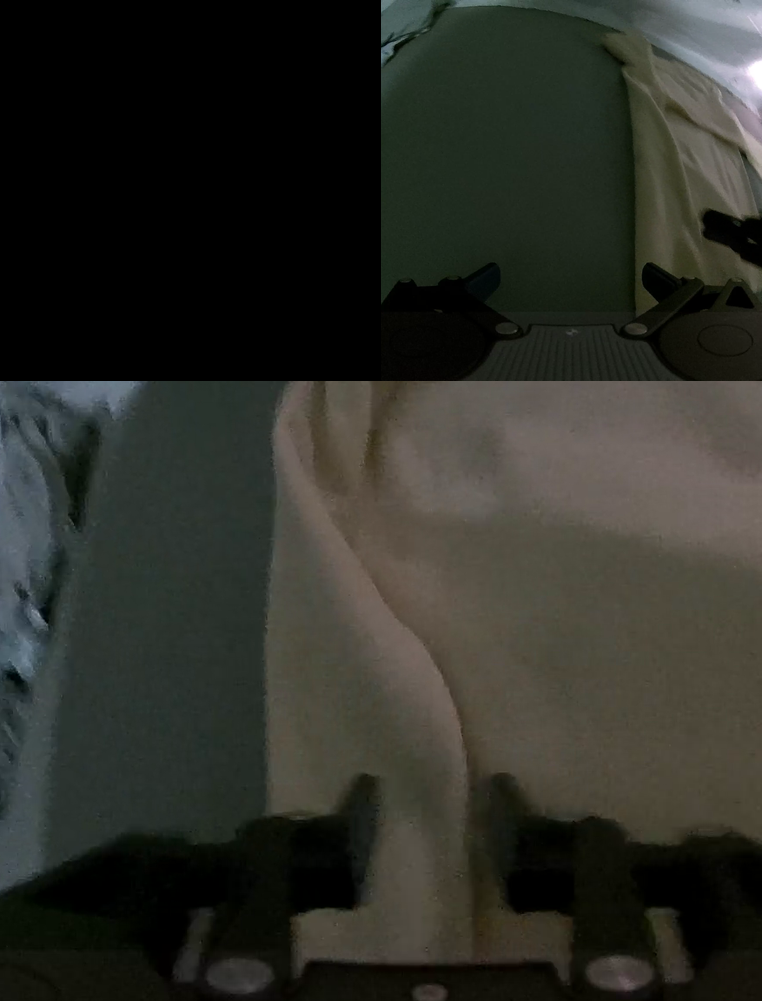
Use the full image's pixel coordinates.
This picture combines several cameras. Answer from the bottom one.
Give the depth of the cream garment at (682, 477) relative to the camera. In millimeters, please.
Close to 153 mm.
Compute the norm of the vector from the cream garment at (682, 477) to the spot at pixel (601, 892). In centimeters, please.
Close to 12.6 cm.
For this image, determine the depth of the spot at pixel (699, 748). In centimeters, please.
About 13.7 cm from the camera.
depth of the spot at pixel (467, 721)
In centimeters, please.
17.3 cm.
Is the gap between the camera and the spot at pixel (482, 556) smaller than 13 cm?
no
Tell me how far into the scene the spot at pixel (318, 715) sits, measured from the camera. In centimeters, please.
Looks like 20.3 cm.
